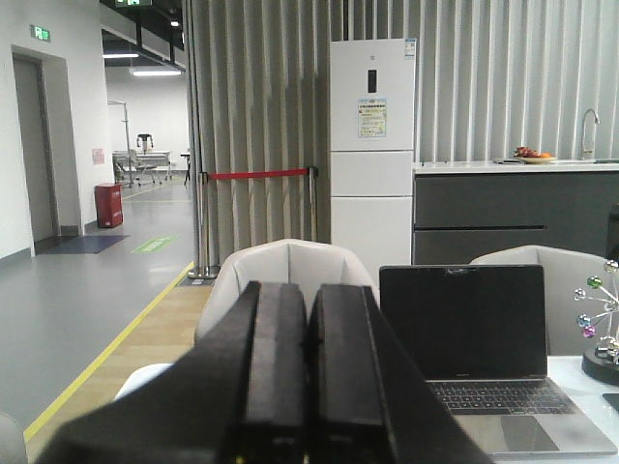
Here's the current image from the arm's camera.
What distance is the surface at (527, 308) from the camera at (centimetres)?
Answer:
87.4 centimetres
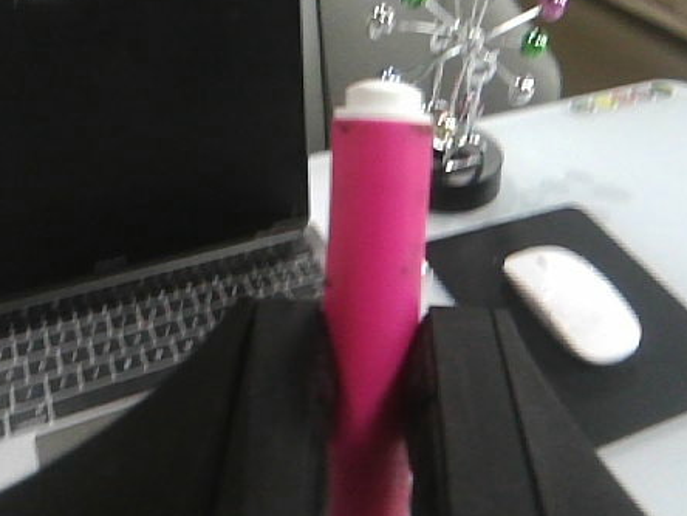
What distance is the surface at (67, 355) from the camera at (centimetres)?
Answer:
49.5 centimetres
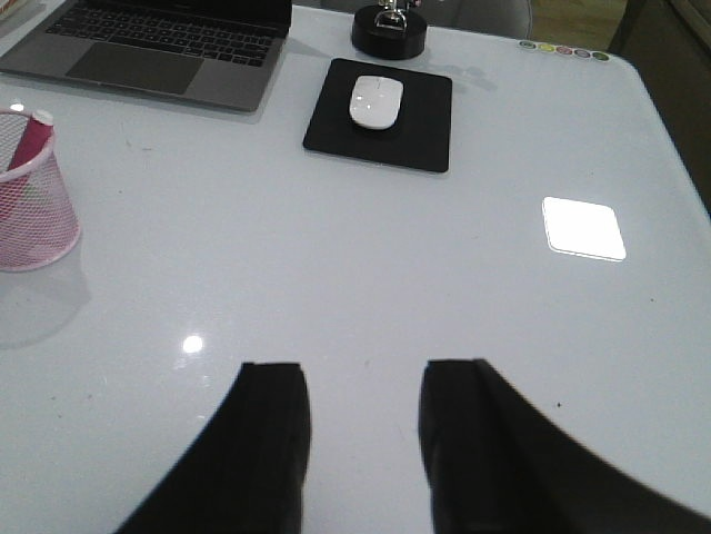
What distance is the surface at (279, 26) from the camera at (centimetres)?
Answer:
76.6 centimetres
